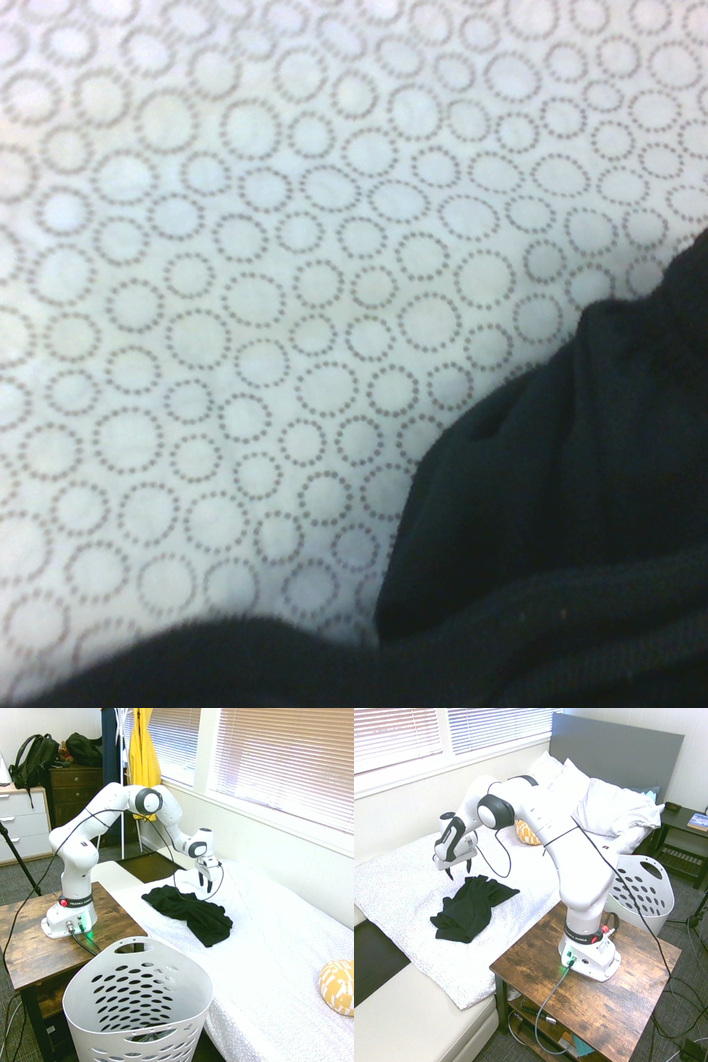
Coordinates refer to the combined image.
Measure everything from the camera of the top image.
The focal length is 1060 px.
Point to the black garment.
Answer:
[678, 549]

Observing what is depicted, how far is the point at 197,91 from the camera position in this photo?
0.998 ft

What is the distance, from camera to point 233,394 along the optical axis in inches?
11.53

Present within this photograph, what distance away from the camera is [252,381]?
0.294 meters

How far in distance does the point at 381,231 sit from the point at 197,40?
7.6cm

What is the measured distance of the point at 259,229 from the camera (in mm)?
300

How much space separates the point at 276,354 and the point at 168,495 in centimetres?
4.9

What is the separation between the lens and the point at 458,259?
0.306 m

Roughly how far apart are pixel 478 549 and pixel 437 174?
4.34 inches

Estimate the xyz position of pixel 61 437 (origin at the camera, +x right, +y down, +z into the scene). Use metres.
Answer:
(-0.078, 0.023, 0.283)

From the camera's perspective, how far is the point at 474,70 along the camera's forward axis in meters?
0.315

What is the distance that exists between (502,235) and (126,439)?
0.399 feet

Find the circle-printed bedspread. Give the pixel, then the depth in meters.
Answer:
(121, 287), 0.293 meters

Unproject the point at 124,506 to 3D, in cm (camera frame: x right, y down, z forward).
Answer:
(-6.1, 4.1, 28.1)

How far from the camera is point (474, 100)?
31.3 cm

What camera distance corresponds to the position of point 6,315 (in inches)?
11.33
